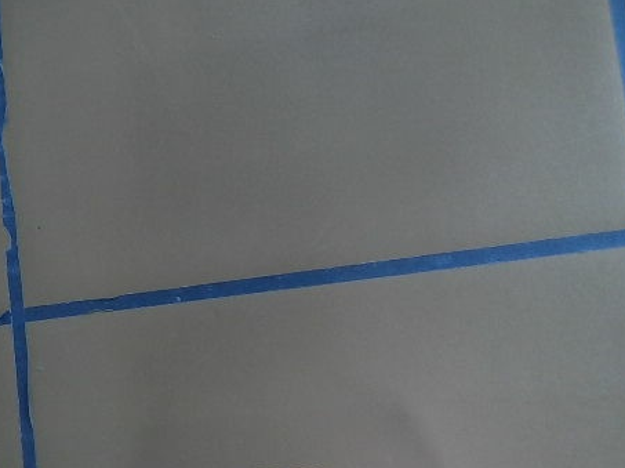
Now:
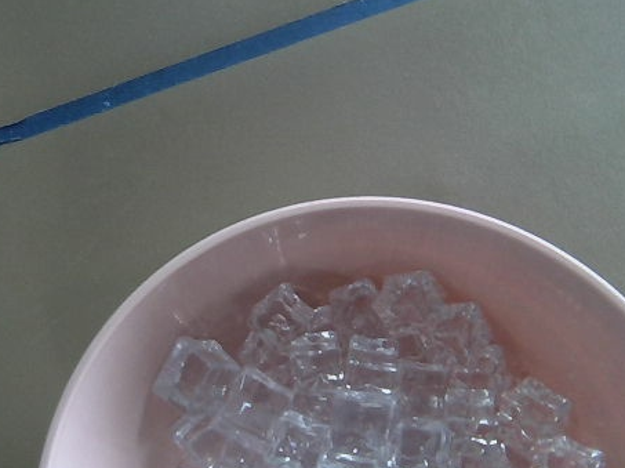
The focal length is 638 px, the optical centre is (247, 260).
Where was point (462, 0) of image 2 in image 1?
[448, 281]
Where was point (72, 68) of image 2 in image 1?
[157, 266]
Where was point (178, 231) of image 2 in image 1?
[214, 403]
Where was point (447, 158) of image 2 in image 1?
[415, 394]
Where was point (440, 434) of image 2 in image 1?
out of view
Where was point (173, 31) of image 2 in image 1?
[234, 255]
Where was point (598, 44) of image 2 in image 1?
[540, 336]
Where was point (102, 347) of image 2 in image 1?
out of view
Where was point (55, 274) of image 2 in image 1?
[121, 414]
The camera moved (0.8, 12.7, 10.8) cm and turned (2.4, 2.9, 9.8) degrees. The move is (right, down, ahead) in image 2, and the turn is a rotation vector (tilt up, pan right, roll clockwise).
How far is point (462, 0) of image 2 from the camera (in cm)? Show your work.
In image 1: (448, 281)
Lens distortion: small
Corrected for the turn = (448, 281) rotated by (-2.4, -2.9, -9.8) degrees = (416, 276)
Parallax in y = 276 - 0 = 276 px
Pixels from centre = 276 - 260 = 16 px
Depth = (focal length * move down - pixels from centre * move ahead) / parallax = (638 * 12.7 - 16 * 10.8) / 276 = (8102.6 - 172.8) / 276 = 7929.8 / 276 = 28.7 cm
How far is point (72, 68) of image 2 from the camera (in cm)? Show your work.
In image 1: (157, 266)
Lens distortion: small
Corrected for the turn = (157, 266) rotated by (-2.4, -2.9, -9.8) degrees = (128, 311)
Parallax in y = 311 - 68 = 243 px
Pixels from centre = 311 - 260 = 51 px
Depth = (focal length * move down - pixels from centre * move ahead) / parallax = (638 * 12.7 - 51 * 10.8) / 243 = (8102.6 - 550.8) / 243 = 7551.8 / 243 = 31.1 cm
